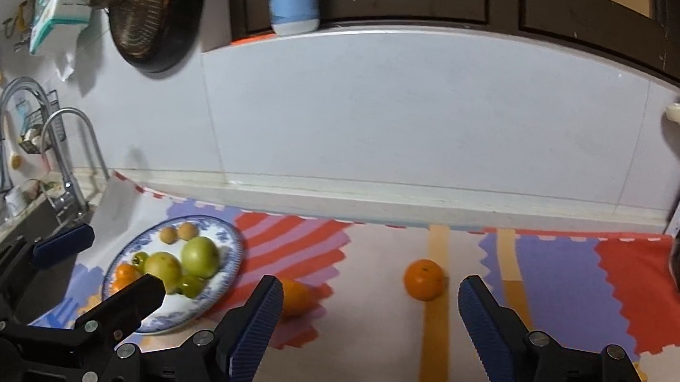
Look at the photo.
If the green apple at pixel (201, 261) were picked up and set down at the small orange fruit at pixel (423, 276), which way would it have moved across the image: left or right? Right.
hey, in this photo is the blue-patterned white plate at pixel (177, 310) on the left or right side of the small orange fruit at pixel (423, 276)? Left.
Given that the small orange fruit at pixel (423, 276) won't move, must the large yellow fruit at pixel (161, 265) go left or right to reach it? Right.
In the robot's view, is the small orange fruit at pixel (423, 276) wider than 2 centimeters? Yes.
